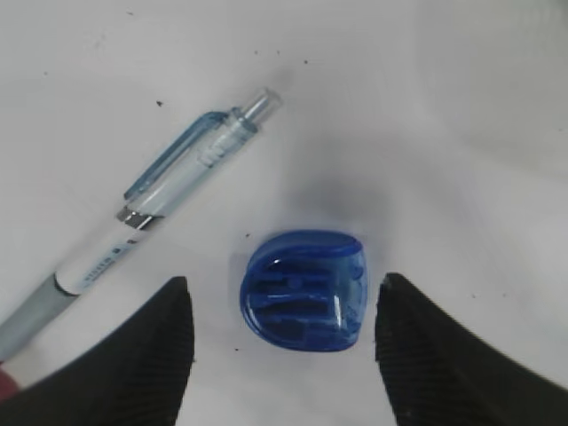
Depth of the blue pencil sharpener at 303,291 from the viewer? Tell me briefly.
Answer:
In this image, the depth of the blue pencil sharpener at 303,291 is roughly 5.4 inches.
I'm trying to figure out if point 418,349 or point 449,82 is closer to the camera. Which? Tell me briefly.
Answer:
Of point 418,349 and point 449,82, the shallower in depth is point 418,349.
Tell me by how much the blue-clipped pen at 152,204 is farther from the camera than point 56,406. Tell me briefly.
Answer:
From the viewpoint, the blue-clipped pen at 152,204 is farther than point 56,406 by approximately 3.1 inches.
Which object has the greater depth, point 308,314 or point 161,324? Tell me briefly.
Answer:
Given point 308,314 and point 161,324, the farther one from the lens is point 308,314.
Measure the blue-clipped pen at 152,204 to point 351,287, straight line. Tell me briefly.
Answer:
The straight-line distance between the blue-clipped pen at 152,204 and point 351,287 is 2.7 inches.
